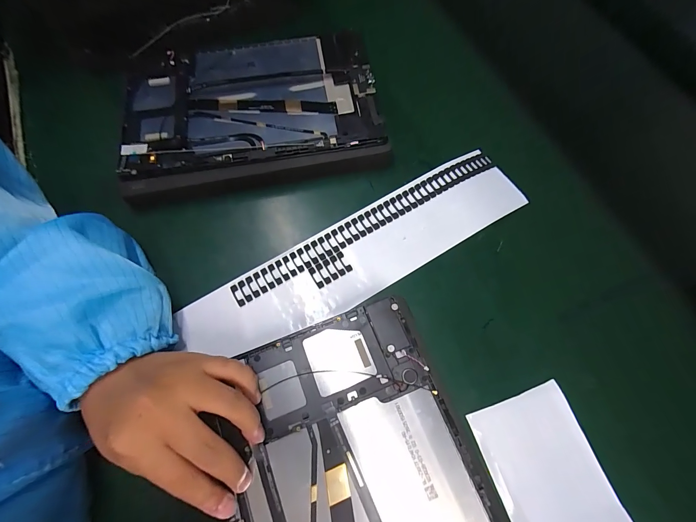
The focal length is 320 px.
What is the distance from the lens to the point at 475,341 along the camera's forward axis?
257mm

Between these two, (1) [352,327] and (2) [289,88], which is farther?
(2) [289,88]

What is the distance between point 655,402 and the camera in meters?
0.246

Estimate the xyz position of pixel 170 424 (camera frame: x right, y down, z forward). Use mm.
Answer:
(-98, 90, 178)

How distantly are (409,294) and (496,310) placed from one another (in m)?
0.071

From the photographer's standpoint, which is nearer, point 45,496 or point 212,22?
point 45,496

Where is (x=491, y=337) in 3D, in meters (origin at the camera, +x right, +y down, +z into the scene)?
(0.114, 0.060, 0.257)

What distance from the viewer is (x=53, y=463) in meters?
0.183

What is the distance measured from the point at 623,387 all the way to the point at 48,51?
0.658 metres

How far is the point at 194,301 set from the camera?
0.891 feet

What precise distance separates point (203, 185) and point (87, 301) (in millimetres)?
136

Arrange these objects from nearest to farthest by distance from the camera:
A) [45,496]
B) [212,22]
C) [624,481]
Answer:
[45,496]
[624,481]
[212,22]

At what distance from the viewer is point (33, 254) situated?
7.68 inches

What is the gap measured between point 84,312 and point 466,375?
261 mm

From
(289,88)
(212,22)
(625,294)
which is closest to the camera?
(625,294)

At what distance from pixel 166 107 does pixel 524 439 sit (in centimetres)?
42.0

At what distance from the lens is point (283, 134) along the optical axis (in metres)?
0.304

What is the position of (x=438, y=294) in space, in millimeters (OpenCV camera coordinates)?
(75, 28, 270)

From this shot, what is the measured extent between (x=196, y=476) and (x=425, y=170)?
293 mm

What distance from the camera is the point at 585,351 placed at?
25.8 cm

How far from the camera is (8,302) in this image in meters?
0.185

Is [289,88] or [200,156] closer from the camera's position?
[200,156]

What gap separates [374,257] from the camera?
0.283m
